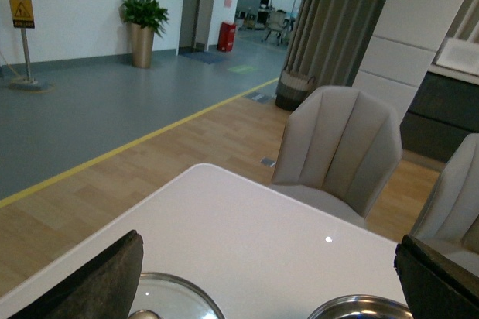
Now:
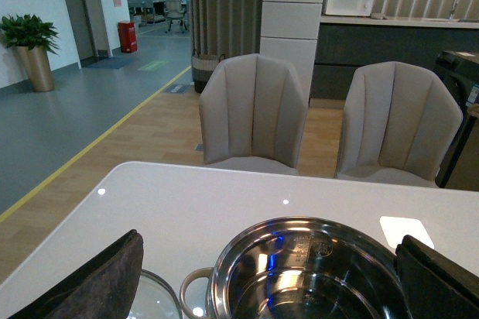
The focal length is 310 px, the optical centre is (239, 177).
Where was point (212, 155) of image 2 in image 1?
[281, 176]
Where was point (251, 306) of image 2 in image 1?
out of view
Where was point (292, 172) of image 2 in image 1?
[360, 221]
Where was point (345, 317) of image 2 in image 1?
out of view
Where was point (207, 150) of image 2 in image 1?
[278, 171]
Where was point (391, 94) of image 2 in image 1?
out of view
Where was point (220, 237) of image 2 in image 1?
[285, 278]
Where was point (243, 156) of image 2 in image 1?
[311, 187]
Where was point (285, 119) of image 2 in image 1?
[369, 164]
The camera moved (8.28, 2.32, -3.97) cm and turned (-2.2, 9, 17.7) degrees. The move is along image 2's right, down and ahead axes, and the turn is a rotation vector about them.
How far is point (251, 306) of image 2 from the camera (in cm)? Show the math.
In image 1: out of view, so can't triangulate
Estimated depth ≈ 40.3 cm
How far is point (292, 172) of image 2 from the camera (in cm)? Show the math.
In image 1: (360, 221)
Lens distortion: small
With the camera's turn undone = (360, 221) rotated by (2.2, -9, -17.7) degrees = (313, 178)
Disparity in x = 313 - 292 = 21 px
Pixels from centre = 313 - 239 = 74 px
Depth = (focal length * move right - pixels from centre * move ahead) / disparity = (310 * 8.28 - 74 * (-3.97)) / 21 = (2566.8 - (-293.78)) / 21 = 2860.58 / 21 = 136.2 cm
